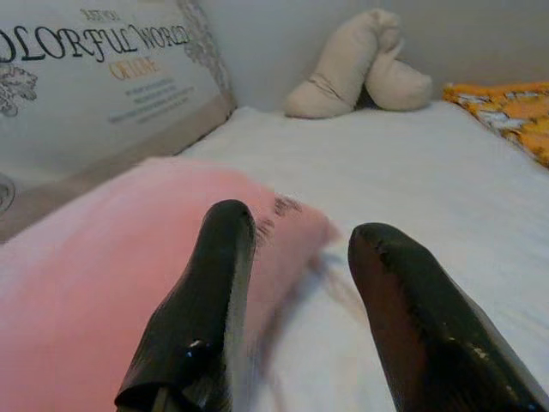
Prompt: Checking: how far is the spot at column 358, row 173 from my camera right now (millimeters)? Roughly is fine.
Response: It's roughly 692 mm from the lens.

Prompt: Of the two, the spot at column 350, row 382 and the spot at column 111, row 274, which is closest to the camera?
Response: The spot at column 111, row 274 is nearer the lens.

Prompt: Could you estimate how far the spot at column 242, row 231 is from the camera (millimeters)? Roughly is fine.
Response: It's 92 mm away.

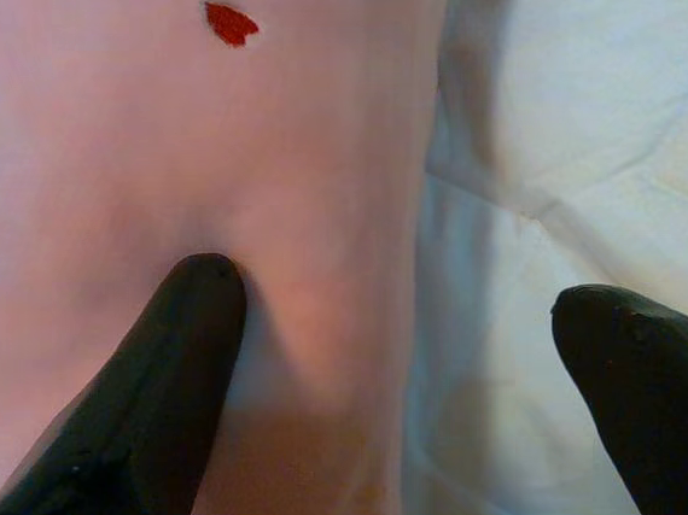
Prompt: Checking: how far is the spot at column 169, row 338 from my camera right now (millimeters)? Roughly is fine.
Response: It's roughly 72 mm from the lens.

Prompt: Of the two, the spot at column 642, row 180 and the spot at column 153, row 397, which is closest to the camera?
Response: The spot at column 153, row 397 is nearer the lens.

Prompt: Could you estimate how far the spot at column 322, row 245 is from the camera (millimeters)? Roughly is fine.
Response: It's 99 mm away.

